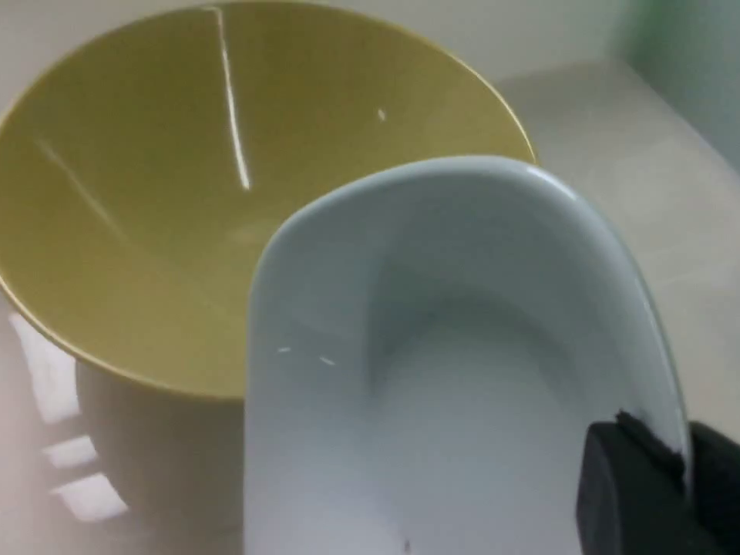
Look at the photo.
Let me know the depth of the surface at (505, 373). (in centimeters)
14.5 centimetres
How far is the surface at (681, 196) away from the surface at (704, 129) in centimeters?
6.0 centimetres
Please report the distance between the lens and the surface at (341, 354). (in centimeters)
17.6 centimetres
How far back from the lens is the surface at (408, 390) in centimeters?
16.3 centimetres
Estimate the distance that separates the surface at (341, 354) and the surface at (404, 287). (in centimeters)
2.8 centimetres
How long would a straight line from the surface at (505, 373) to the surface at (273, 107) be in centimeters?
22.7 centimetres
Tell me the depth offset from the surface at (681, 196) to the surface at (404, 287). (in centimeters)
-22.9 centimetres
